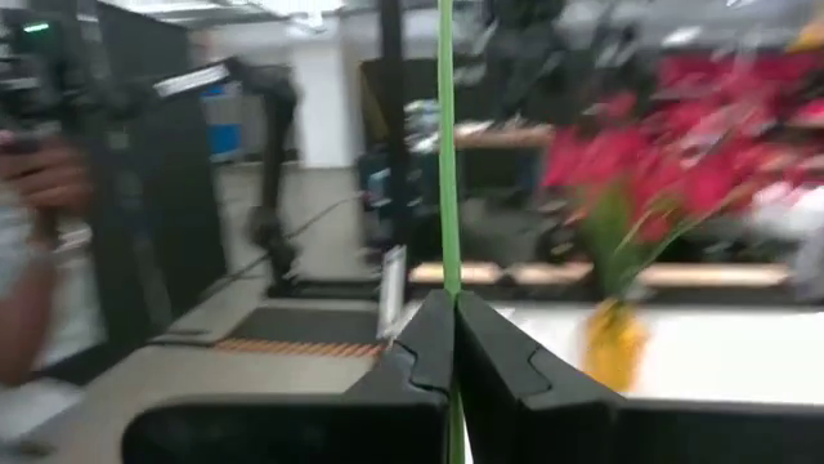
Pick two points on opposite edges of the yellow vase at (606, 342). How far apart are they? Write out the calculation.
Actual size ≈ 6.7 cm
Opposite edges: (586, 337), (641, 353)
Size in pixels = √((641 − 586)² + (353 − 337)²) = 57 px
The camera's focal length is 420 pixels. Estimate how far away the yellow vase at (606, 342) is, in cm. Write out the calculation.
Depth = focal length × actual size ÷ size in pixels = 420 × 6.7 ÷ 57 = 49.4 cm
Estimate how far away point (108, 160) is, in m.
2.016
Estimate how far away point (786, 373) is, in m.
0.533
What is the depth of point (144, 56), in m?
2.274
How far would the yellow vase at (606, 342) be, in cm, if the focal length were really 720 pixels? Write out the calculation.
Depth = focal length × actual size ÷ size in pixels = 720 × 6.7 ÷ 57 = 84.6 cm
